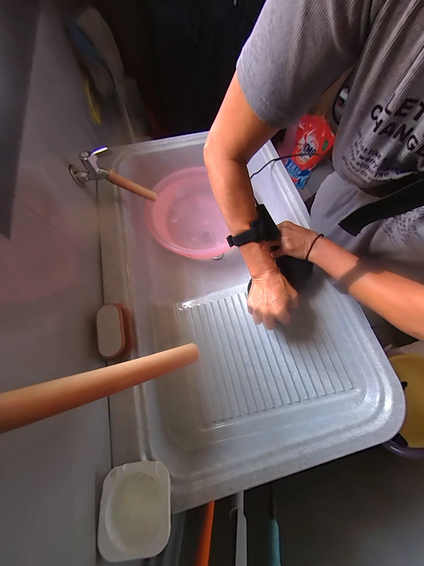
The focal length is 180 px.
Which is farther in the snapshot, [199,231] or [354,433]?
[199,231]

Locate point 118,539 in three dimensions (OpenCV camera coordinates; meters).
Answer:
(-0.127, 0.350, 0.251)

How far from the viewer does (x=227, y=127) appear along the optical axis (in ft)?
0.755

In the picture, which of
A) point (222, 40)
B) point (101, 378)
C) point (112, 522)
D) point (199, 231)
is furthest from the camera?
point (222, 40)

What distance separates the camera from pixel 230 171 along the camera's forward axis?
10.43 inches

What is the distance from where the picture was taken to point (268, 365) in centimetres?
43.0

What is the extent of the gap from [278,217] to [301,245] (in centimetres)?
27.0

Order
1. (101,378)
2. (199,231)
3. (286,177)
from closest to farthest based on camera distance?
(101,378) → (286,177) → (199,231)

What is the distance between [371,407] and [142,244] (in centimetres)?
70.9

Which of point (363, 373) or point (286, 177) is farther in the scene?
point (286, 177)

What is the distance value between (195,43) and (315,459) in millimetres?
1543

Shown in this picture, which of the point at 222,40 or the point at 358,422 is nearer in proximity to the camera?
the point at 358,422

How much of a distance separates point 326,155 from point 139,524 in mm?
2058

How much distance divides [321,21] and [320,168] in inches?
70.18

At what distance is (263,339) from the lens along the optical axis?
0.452 m

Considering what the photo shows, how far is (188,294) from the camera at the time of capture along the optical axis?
60.8 centimetres

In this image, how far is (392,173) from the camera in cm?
18.2

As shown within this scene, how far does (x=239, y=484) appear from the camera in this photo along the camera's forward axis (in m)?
0.310

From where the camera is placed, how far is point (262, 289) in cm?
34.4

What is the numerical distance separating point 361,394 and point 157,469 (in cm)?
41.2

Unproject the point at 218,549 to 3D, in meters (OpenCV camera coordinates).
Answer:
(0.013, 0.558, 0.386)

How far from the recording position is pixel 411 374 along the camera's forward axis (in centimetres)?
65.9

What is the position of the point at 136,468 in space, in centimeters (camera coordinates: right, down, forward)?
(-11.5, 28.3, 28.1)
